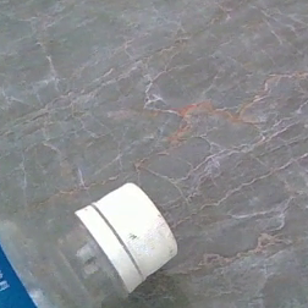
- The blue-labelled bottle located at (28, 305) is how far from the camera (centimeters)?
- 12.6 cm, roughly.
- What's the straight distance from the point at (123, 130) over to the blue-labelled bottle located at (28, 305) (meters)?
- Roughly 0.126 m in a straight line.
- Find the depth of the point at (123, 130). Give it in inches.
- The depth is 9.5 in.
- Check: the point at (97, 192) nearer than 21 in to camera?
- Yes
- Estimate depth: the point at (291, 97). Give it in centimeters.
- About 23.5 cm from the camera.
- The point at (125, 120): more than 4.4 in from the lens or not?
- Yes
